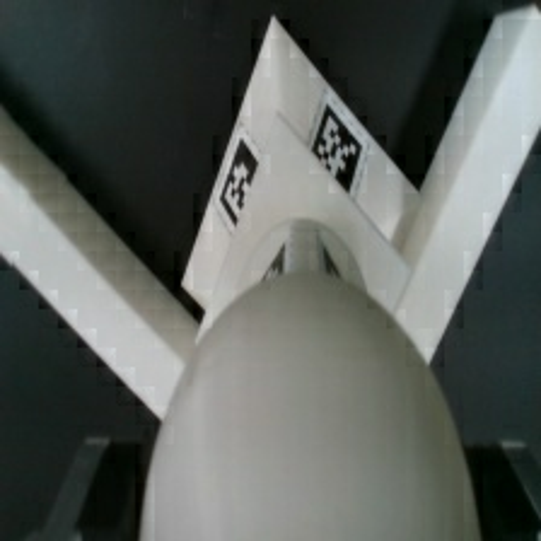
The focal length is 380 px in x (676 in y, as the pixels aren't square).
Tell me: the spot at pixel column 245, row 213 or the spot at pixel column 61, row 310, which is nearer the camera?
the spot at pixel column 245, row 213
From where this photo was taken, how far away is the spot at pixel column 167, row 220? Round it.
20 centimeters
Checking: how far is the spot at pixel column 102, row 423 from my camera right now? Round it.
22 centimeters
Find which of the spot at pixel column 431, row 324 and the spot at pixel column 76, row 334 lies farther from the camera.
the spot at pixel column 76, row 334
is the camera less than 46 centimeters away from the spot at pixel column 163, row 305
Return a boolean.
true
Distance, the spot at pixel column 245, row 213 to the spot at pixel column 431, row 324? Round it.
9 centimeters
